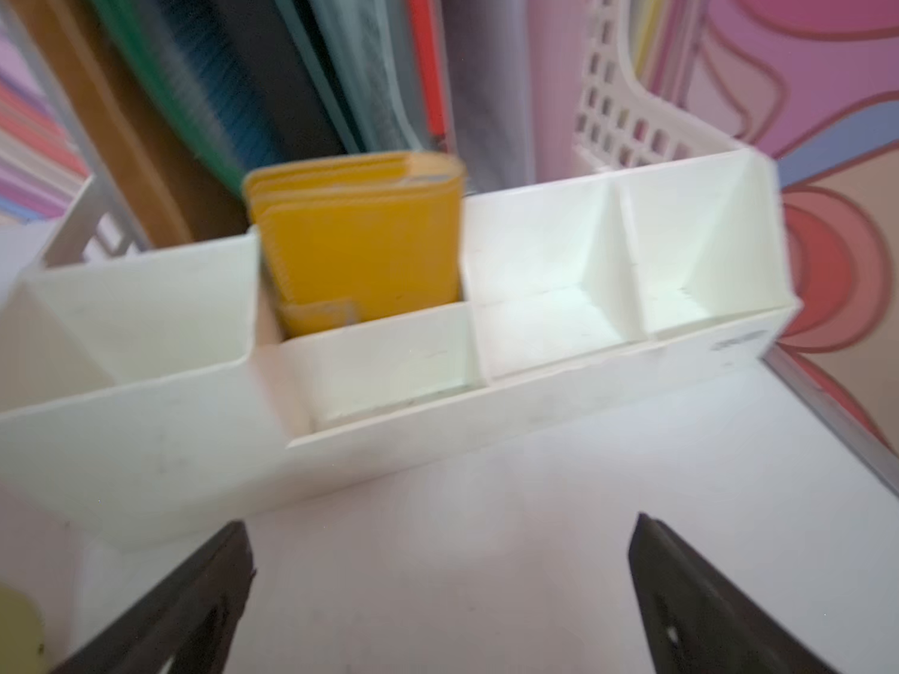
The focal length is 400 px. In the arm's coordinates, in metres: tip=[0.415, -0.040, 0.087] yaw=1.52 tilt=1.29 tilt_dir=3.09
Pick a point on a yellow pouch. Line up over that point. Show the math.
Yellow pouch: at (359, 235)
Where the gripper would land: (448, 628)
Error right in the image ≈ -0.032 m
Error up in the image ≈ 0.085 m
Image right, in the arm's axes = (cos(yaw), sin(yaw)) = (cos(1.52), sin(1.52)) = (0.051, 0.999)
Image up, in the arm's axes = (-sin(yaw), cos(yaw)) = (-0.999, 0.051)
Move = error right × image right + error up × image up = -0.032 × (0.051, 0.999) + 0.085 × (-0.999, 0.051) = (-0.087, -0.028) m
Goal = tip + move = (0.415, -0.040) + (-0.087, -0.028) = (0.328, -0.068) m
Length of the move = √((-0.087)² + (-0.028)²) = 0.091 m
Lined up already (within 0.02 m)? 0.091 ≥ 0.02, so no
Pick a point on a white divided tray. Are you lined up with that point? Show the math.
White divided tray: at (389, 385)
Where the gripper would land: (448, 628)
Error right in the image ≈ -0.028 m
Error up in the image ≈ 0.082 m
Image right, in the arm's axes = (cos(yaw), sin(yaw)) = (cos(1.52), sin(1.52)) = (0.051, 0.999)
Image up, in the arm's axes = (-sin(yaw), cos(yaw)) = (-0.999, 0.051)
Move = error right × image right + error up × image up = -0.028 × (0.051, 0.999) + 0.082 × (-0.999, 0.051) = (-0.083, -0.024) m
Goal = tip + move = (0.415, -0.040) + (-0.083, -0.024) = (0.332, -0.064) m
Length of the move = √((-0.083)² + (-0.024)²) = 0.086 m
Lined up (within 0.02 m)? 0.086 ≥ 0.02, so no
